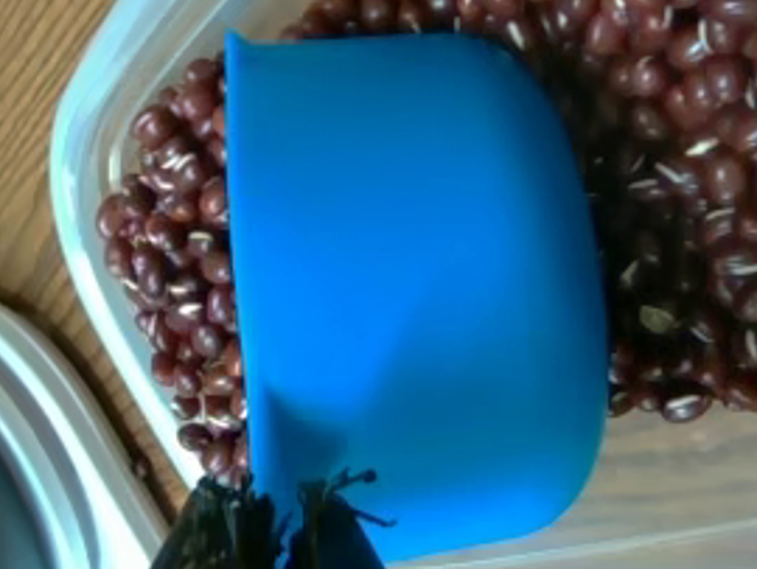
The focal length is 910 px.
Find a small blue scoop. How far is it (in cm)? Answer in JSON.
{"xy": [419, 264], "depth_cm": 10.8}
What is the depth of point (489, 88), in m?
0.122
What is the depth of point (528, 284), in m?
0.110
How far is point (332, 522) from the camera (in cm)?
8.1
